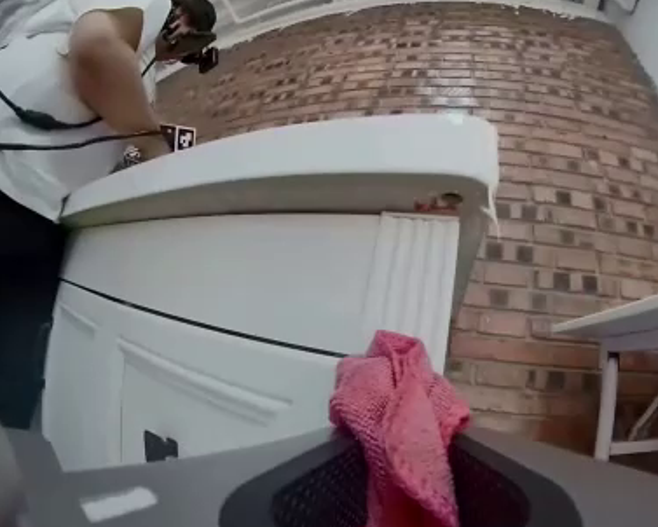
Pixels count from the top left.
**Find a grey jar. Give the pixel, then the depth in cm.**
I don't see any grey jar in this image.

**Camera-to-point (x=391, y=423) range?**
7.9 cm.

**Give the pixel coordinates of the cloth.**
(x=400, y=456)

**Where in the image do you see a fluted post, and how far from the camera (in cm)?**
(x=411, y=283), 16.8 cm

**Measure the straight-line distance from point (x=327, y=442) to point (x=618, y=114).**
127.2 cm.

